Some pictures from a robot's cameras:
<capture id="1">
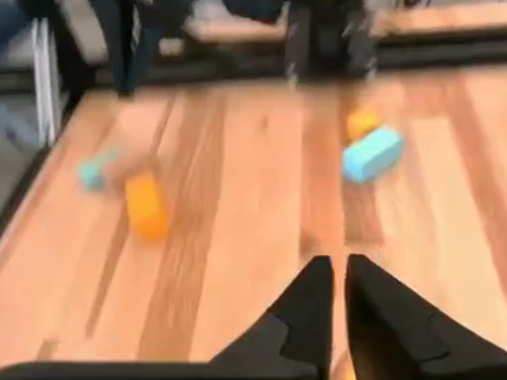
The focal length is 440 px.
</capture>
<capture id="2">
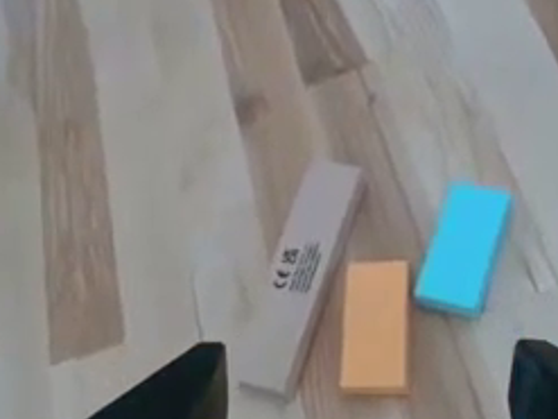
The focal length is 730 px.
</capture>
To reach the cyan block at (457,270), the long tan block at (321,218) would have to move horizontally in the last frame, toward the right.
